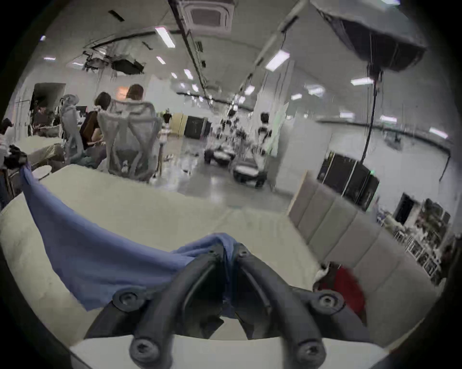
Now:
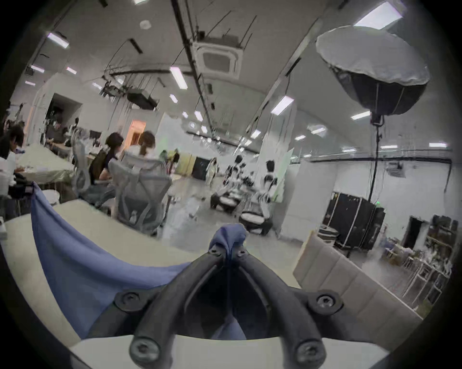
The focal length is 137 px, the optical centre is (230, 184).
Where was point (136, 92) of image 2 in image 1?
[120, 59]
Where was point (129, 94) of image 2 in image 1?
[113, 63]
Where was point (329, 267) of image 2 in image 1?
[326, 206]
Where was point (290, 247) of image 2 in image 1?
[285, 201]
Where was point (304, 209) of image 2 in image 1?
[299, 163]
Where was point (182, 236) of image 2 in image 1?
[176, 190]
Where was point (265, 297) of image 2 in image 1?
on the gripper
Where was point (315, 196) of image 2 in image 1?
[310, 151]
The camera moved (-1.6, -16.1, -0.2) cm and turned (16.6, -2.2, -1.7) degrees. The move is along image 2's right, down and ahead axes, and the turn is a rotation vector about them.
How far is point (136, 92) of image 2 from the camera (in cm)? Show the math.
In image 1: (120, 59)
Lens distortion: too large to triangulate
Depth by eye ≈ 406.5 cm
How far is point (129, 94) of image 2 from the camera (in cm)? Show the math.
In image 1: (113, 63)
Lens distortion: too large to triangulate
Depth by eye ≈ 412.5 cm
